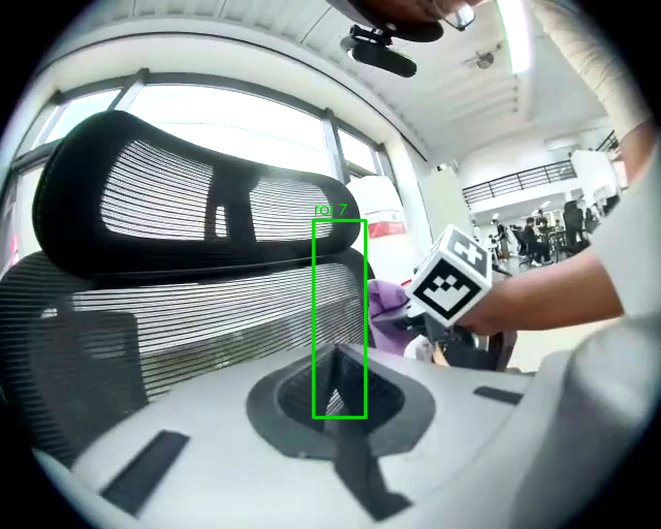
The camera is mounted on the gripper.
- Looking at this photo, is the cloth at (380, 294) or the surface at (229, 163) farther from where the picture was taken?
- The cloth at (380, 294)
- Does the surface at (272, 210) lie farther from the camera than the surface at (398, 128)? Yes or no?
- No
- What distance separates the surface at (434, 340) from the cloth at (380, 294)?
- Roughly 10.7cm
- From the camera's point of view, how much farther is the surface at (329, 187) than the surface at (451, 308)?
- Roughly 12.5cm
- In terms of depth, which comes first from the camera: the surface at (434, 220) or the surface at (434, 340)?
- The surface at (434, 340)
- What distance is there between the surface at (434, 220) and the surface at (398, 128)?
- Roughly 133.8cm
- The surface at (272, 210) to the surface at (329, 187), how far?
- Roughly 10.7cm
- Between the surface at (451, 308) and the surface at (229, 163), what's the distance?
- Roughly 31.7cm
